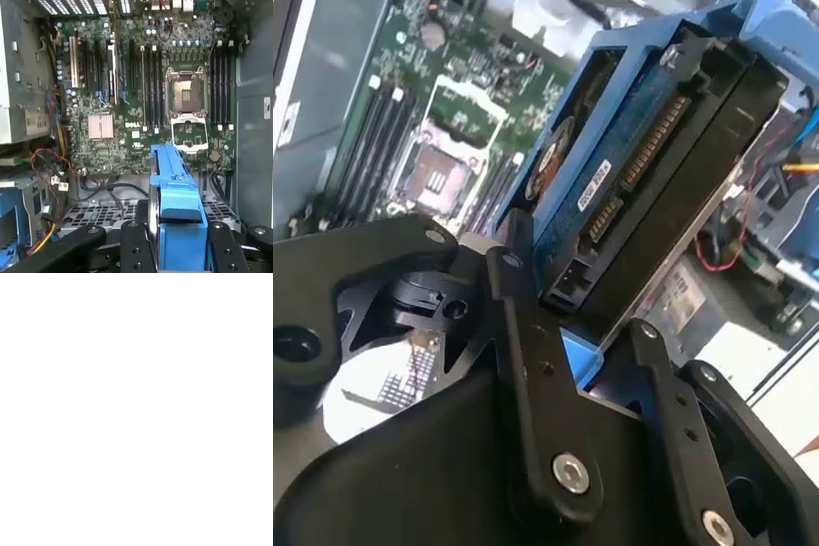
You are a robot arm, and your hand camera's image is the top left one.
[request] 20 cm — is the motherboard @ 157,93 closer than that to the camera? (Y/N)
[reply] N
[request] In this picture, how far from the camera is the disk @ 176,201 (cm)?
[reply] I'd say 11 cm.
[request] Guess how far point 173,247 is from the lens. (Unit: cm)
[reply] Around 10 cm.
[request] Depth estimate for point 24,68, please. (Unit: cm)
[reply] Its depth is about 33 cm.
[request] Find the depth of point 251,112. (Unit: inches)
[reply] Maybe 15 in.
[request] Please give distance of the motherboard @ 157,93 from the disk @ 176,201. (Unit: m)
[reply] Somewhere around 0.34 m.
